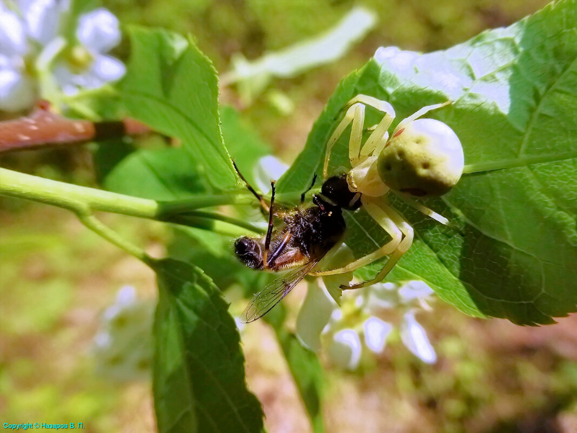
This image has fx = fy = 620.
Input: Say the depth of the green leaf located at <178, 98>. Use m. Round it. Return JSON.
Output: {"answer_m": 0.05}
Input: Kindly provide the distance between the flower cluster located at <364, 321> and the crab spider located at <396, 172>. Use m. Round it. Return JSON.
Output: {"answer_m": 0.03}
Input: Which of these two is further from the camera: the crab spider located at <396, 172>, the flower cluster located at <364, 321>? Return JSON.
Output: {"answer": "flower cluster"}
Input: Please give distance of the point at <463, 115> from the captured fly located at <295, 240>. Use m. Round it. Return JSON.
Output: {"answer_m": 0.02}
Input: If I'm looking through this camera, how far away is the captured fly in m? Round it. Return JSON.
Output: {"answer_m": 0.06}
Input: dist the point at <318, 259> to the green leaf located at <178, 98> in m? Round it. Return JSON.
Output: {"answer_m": 0.02}
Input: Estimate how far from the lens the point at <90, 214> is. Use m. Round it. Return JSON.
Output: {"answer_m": 0.05}
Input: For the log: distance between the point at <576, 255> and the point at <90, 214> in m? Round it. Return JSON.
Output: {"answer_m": 0.04}
